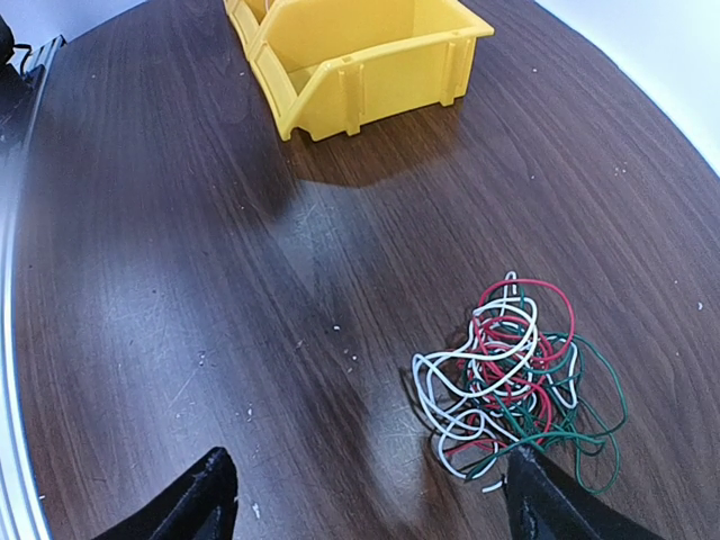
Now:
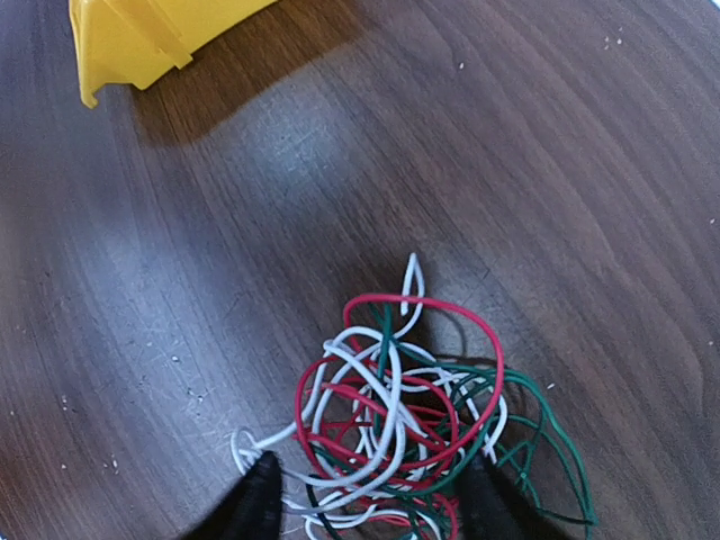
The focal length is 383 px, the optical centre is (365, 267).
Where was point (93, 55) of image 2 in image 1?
[307, 104]
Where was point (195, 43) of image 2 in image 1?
[364, 119]
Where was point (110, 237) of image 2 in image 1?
[283, 237]
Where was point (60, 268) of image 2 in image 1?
[222, 250]
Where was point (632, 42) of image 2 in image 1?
[632, 171]
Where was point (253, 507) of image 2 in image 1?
on the gripper
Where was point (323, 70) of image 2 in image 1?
[451, 164]
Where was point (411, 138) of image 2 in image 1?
[504, 215]
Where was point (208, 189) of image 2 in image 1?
[374, 220]
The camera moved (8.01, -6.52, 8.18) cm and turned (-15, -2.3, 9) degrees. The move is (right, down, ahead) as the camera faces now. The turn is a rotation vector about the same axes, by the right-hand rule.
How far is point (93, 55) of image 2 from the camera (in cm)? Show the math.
Match in image 1: (307, 104)
Lens distortion: too large to triangulate
Depth by eye ≈ 13.5 cm
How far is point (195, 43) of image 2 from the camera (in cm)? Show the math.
Match in image 1: (364, 119)
Lens distortion: too large to triangulate
Depth by eye ≈ 17.5 cm
